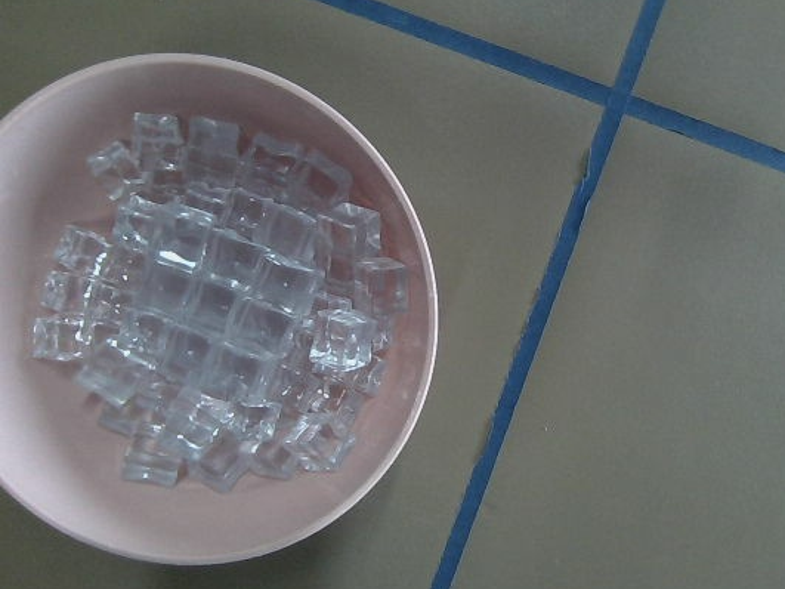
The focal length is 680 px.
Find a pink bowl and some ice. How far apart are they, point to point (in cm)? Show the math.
Pink bowl: pixel (61, 462), depth ~ 30.7 cm
Ice: pixel (343, 330), depth ~ 31.8 cm
Offset in the image plane ~ 13.8 cm
Depth offset = 31.8 - 30.7 = 1.1 cm
Distance = sqrt(offset in the image plane**2 + depth offset**2) = sqrt(13.8**2 + 1.1**2) = 13.8 cm
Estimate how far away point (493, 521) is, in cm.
37.6
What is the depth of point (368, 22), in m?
0.35
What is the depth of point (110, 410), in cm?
32.4
